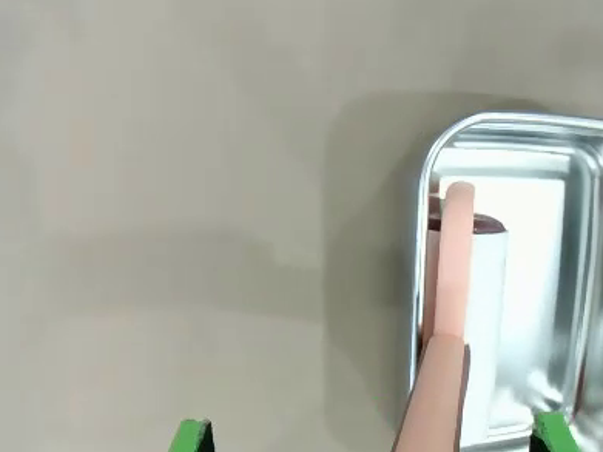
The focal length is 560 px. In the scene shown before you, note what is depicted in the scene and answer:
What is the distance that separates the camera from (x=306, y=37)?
9.62 inches

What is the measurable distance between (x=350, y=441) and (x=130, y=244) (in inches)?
5.89

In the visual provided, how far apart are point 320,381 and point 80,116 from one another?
0.557 ft

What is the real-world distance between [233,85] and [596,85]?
186 mm

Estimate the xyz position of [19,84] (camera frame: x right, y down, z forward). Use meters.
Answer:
(-0.130, -0.067, 0.231)

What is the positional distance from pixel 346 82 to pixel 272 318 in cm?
11.5

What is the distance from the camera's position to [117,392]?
0.26m

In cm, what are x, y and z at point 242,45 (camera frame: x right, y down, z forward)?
(-2.7, -8.1, 24.2)

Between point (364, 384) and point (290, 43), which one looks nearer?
point (290, 43)

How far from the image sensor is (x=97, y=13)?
231 millimetres

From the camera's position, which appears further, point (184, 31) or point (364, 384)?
point (364, 384)

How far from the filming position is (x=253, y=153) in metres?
0.25

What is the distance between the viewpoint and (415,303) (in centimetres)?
21.1

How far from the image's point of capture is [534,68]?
258 mm

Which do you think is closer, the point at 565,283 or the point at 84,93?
the point at 84,93

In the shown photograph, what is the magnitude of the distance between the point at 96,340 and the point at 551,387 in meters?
0.24

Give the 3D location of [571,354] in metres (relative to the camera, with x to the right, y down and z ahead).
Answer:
(0.150, 0.070, 0.281)

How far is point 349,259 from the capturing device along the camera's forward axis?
0.860 ft

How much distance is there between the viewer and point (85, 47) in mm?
233

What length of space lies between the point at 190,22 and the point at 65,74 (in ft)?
0.20

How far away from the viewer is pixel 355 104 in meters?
0.25
